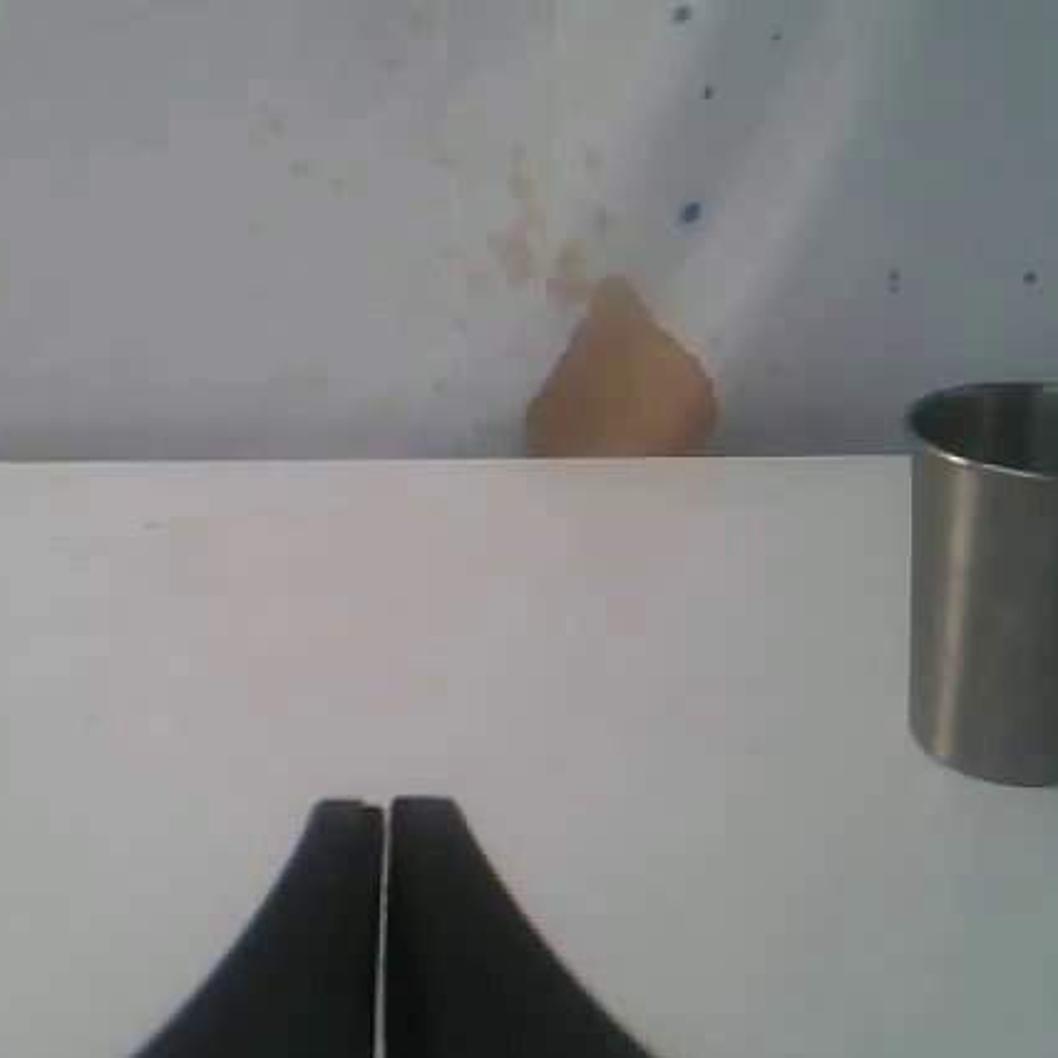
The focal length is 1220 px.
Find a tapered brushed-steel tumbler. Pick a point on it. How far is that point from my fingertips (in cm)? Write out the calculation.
Where the fingertips would meet: pixel (380, 867), depth ≈ 12.0 cm
Tapered brushed-steel tumbler: pixel (1039, 478), depth ≈ 37.0 cm
Ahead = object depth − fingertip depth = 37.0 − 12.0 = 25.0 cm
Right of the fingertips ≈ 20.1 cm
Down from the fingertips ≈ -5.1 cm
Distance = √(ahead² + right² + down²) = √(25.0² + 20.1² + (-5.1)²) = 32.5 cm
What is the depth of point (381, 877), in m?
0.099
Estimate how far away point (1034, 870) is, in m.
0.392
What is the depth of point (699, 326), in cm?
71.6
